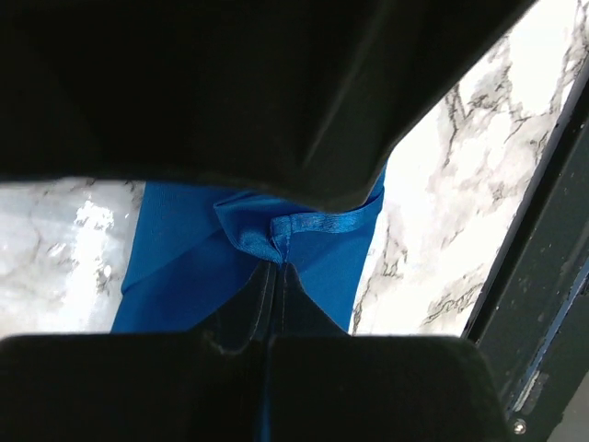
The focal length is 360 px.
Operator: Tell me the distance from the viewpoint to point 532,268. I need it in cm.
Robot: 22.4
Operator: For this image, determine the depth of point 455,138. I need it in cm.
Robot: 17.4
Operator: Is it the case that point 74,328 is closer to the camera than point 486,139?
Robot: Yes.
Operator: I want to know how far point 152,197 is from point 410,235. I need it in cm.
Robot: 12.4
Operator: What's the range from the camera to point 410,235 in cm?
Robot: 18.4
Operator: Point 152,197 — depth in cm?
Robot: 13.6
